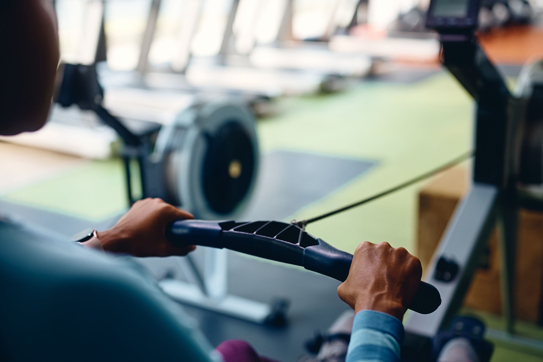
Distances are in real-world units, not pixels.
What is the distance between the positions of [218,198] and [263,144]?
2.51 m

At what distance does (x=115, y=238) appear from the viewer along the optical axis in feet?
3.54

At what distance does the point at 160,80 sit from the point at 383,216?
377cm

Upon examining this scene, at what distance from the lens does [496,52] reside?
869 cm

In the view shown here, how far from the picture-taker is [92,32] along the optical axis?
564cm

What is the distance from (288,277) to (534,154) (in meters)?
1.32

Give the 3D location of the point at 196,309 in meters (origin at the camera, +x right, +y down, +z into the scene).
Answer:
(-0.33, 0.57, 2.63)

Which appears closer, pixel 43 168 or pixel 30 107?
pixel 30 107

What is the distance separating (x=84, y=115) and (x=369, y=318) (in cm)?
480

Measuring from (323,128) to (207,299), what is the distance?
3096mm

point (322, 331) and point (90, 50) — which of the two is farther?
point (90, 50)

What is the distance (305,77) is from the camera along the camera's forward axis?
6.77 m

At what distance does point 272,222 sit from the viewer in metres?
1.08

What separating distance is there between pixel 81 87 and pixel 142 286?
181 centimetres

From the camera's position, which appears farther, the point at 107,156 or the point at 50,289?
the point at 107,156

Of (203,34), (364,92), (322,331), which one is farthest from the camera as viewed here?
(203,34)

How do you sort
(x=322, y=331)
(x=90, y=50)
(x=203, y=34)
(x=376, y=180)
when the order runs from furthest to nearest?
(x=203, y=34), (x=90, y=50), (x=376, y=180), (x=322, y=331)

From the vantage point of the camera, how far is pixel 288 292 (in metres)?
2.70

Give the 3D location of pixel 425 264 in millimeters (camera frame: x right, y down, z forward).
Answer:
(680, 367, 2596)

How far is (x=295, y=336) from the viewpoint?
7.80 ft

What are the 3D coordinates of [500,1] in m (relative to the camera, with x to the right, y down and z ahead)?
(3.96, -3.10, 10.28)

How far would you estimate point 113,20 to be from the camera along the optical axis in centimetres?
1681

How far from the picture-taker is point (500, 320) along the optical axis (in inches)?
95.2
